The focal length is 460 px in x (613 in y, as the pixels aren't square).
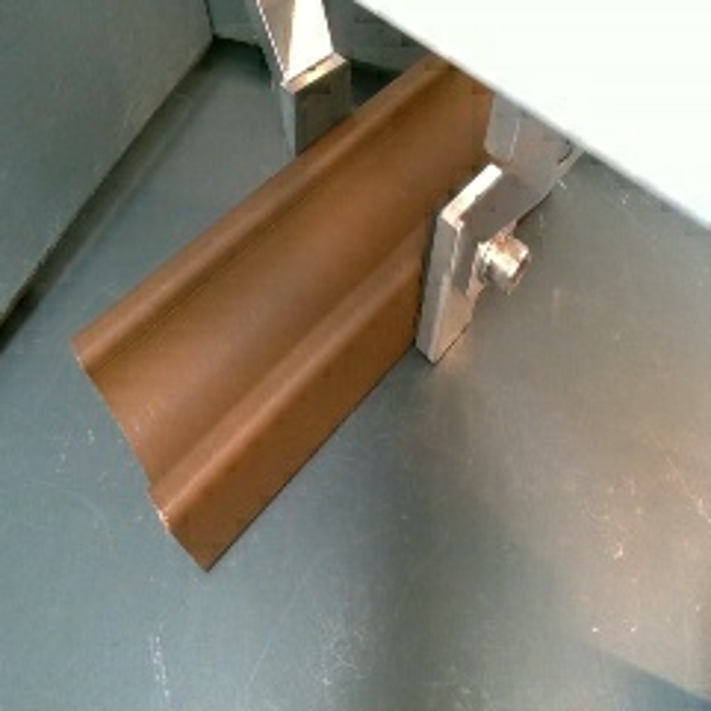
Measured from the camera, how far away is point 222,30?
21.0cm

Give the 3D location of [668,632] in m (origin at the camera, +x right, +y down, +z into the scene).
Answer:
(0.071, 0.047, 0.105)

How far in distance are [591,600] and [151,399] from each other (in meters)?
0.109

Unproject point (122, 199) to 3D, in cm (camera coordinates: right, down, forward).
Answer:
(-9.0, -4.5, 17.5)

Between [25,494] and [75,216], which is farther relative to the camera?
[75,216]

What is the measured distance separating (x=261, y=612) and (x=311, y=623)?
0.48 inches

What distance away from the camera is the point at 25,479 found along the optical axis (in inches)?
4.94

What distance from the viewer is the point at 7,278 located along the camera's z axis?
14.4 centimetres

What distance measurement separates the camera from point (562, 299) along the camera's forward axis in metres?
0.147

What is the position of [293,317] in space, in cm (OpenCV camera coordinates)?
(-1.6, -0.8, 12.2)

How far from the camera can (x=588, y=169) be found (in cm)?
17.3

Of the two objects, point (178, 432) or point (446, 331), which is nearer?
point (178, 432)

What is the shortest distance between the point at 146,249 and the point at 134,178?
32 millimetres

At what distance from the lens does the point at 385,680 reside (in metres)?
0.102

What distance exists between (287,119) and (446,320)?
7.3 centimetres

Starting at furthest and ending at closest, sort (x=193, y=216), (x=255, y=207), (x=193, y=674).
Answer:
(x=193, y=216) > (x=255, y=207) > (x=193, y=674)

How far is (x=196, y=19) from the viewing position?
202 millimetres

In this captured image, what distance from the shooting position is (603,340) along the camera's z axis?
0.140m

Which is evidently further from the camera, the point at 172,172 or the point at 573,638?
the point at 172,172

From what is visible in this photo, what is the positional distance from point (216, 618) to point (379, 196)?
10.1cm

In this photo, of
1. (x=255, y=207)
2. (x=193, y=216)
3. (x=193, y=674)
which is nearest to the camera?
(x=193, y=674)

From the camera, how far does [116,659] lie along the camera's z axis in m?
0.105
